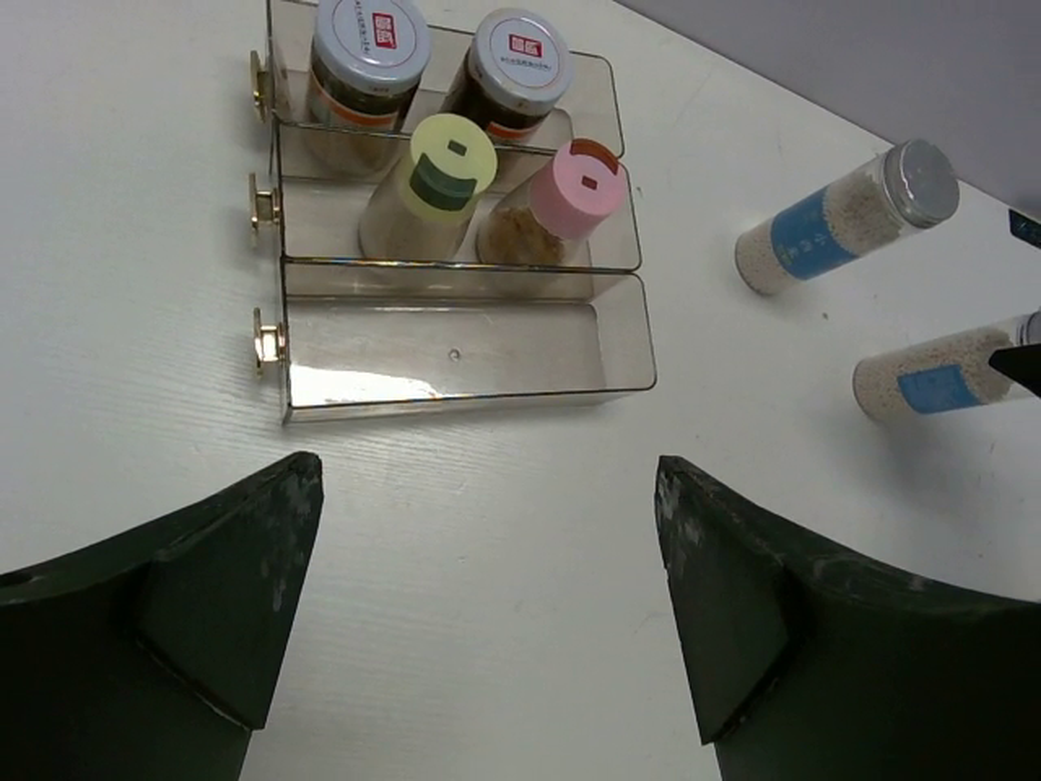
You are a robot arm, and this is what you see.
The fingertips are 25.2 centimeters off the work surface.
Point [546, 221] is 8.6 centimeters above the work surface.
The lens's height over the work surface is 39.3 centimeters.
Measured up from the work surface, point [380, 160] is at 3.2 centimeters.
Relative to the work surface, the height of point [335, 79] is 8.5 centimeters.
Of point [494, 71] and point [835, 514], point [835, 514] is lower.
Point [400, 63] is 9.9 centimeters above the work surface.
